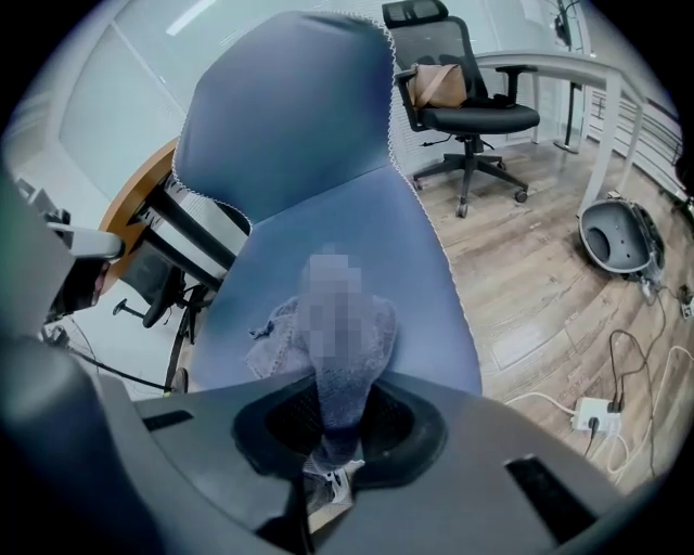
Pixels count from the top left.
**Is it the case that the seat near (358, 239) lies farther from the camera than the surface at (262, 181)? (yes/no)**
No.

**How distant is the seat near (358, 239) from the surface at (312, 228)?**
Just about 0.093 m.

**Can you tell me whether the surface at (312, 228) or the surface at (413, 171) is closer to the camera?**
The surface at (312, 228) is in front.

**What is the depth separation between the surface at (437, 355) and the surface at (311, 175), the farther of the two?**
The gap is 0.174 m.

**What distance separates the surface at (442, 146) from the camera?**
Depth: 0.824 m.

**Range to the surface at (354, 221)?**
Roughly 0.210 m from the viewpoint.

